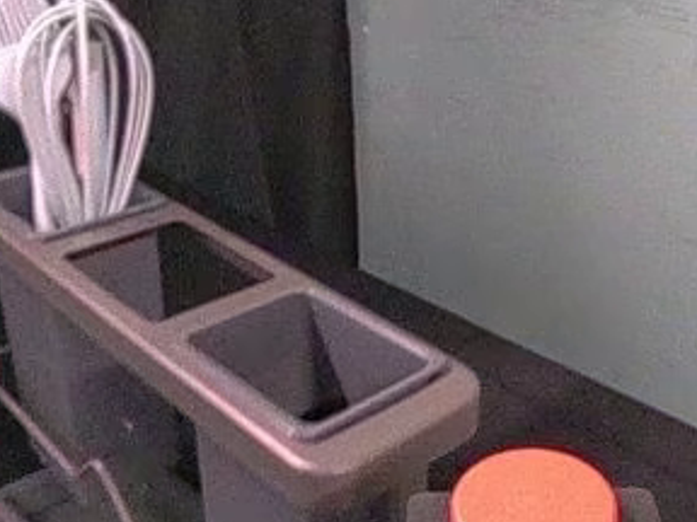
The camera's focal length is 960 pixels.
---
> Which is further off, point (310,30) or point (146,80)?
Point (310,30)
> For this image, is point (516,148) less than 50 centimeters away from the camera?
No
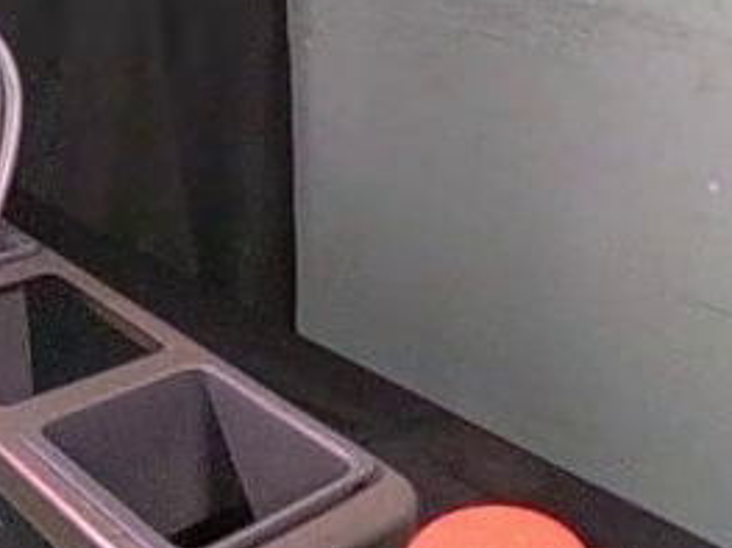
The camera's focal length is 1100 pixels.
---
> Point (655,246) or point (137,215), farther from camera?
Point (137,215)
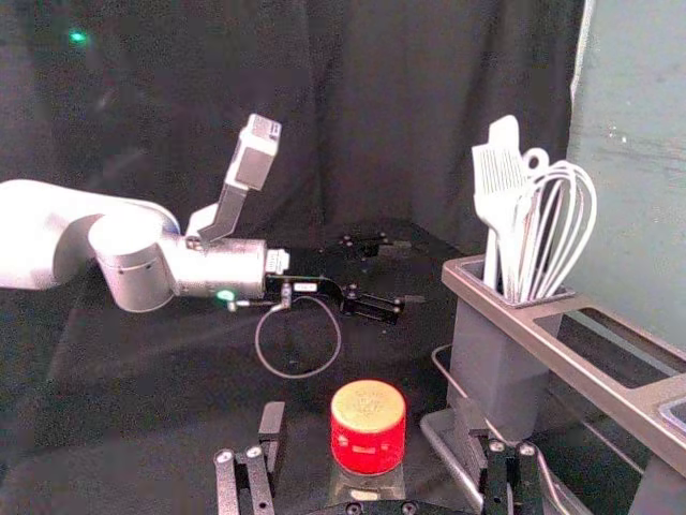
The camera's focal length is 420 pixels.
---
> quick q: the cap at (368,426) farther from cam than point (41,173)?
No
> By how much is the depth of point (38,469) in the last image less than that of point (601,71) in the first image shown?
46.6 centimeters
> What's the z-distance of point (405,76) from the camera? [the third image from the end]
About 98.9 centimeters
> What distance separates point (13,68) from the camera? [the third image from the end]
About 34.1 centimeters
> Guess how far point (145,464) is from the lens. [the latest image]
About 34.6 centimeters
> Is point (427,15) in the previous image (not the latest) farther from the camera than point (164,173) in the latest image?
Yes
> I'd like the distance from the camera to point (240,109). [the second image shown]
About 99.5 centimeters
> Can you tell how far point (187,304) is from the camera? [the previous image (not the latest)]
About 66.6 centimeters
